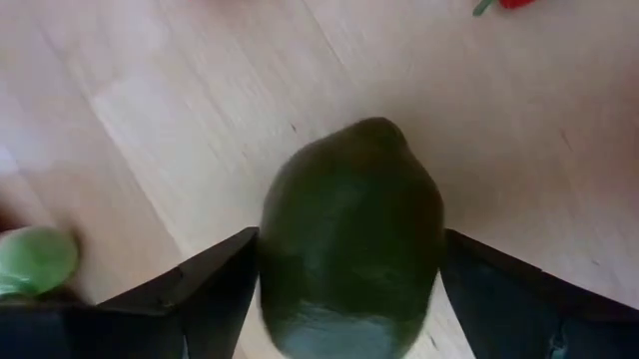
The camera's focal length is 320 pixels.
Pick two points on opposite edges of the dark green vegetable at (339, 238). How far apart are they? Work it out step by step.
Actual size ≈ 5.0 cm
Endpoints: (260, 238), (442, 238)
Apparent size = 442 − 260 = 182 px
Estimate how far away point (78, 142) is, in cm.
14.0
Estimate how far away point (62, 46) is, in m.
0.134
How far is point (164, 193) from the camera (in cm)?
13.6
